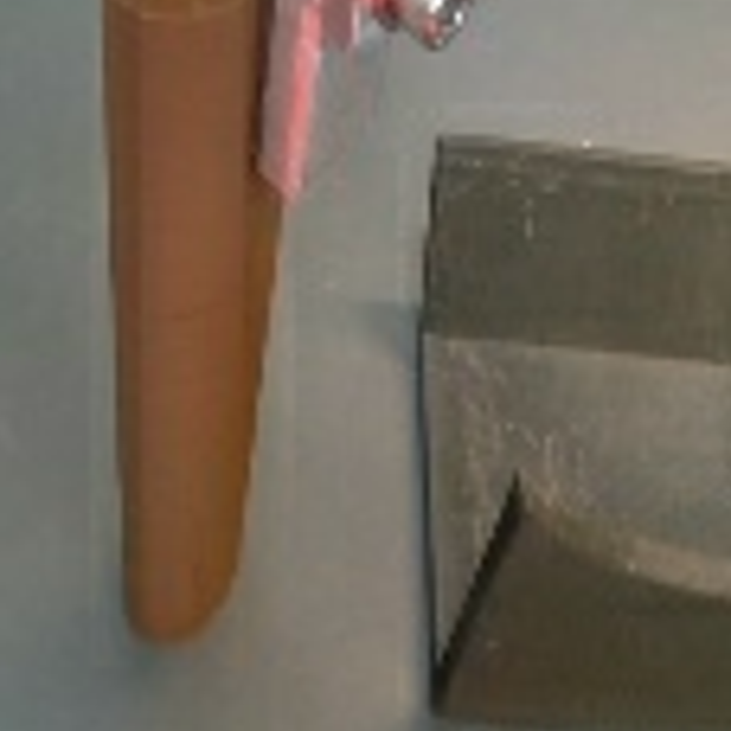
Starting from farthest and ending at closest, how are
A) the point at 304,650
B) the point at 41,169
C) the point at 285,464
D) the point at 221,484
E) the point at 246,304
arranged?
the point at 41,169 > the point at 285,464 > the point at 304,650 > the point at 221,484 > the point at 246,304

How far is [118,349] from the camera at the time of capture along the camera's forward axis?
0.174 metres

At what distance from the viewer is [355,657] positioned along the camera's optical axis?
0.802 ft

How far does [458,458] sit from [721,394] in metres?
0.073

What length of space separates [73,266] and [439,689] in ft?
0.431

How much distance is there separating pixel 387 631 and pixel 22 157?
151mm

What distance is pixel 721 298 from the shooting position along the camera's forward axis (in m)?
0.285

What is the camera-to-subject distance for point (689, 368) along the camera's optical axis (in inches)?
11.28

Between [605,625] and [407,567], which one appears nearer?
[605,625]

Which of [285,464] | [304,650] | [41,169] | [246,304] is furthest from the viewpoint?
[41,169]

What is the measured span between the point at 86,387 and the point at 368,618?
0.086m

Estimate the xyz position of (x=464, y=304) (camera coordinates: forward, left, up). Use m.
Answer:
(0.279, -0.026, 0.013)

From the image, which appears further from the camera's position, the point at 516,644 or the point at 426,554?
the point at 426,554

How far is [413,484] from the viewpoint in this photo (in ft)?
0.876

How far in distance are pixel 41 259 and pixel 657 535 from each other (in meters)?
0.171

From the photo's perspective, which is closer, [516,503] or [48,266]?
[516,503]

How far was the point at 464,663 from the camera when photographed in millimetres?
222

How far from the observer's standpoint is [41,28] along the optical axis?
1.044ft

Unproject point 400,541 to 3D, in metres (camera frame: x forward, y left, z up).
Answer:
(0.259, -0.008, -0.033)

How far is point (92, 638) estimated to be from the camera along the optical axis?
9.23 inches

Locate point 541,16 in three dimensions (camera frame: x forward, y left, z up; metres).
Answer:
(0.351, -0.059, 0.089)

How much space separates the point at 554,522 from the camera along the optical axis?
0.186m

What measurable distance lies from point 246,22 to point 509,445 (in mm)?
157
